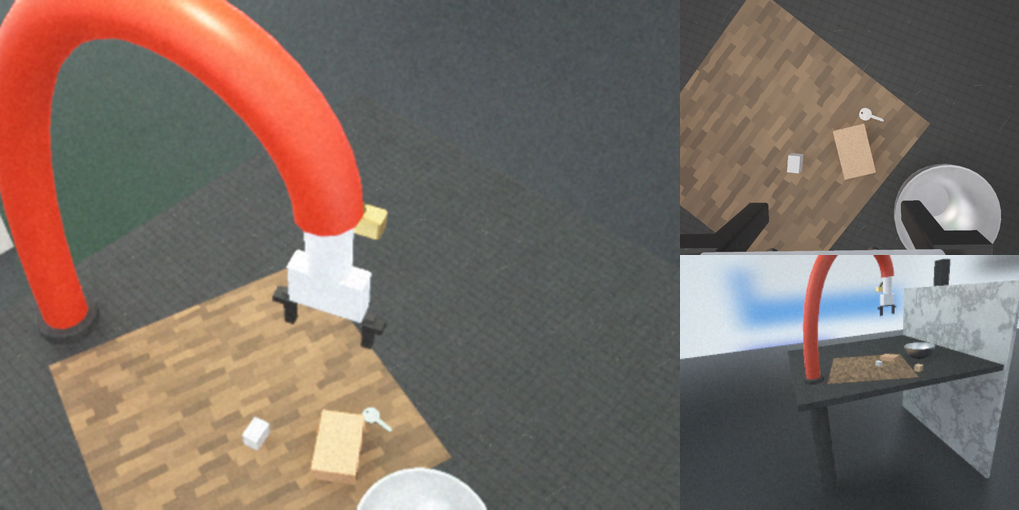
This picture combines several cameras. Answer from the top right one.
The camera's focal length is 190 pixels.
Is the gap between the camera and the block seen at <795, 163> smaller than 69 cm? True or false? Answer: True
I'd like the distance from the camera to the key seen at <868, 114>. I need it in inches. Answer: 13.7 in
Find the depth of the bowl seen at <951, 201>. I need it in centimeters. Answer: 34.9 cm
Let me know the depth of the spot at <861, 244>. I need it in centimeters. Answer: 36.3 cm
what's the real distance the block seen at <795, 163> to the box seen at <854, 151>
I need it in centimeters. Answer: 10.6 cm
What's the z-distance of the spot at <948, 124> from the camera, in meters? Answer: 0.348 m
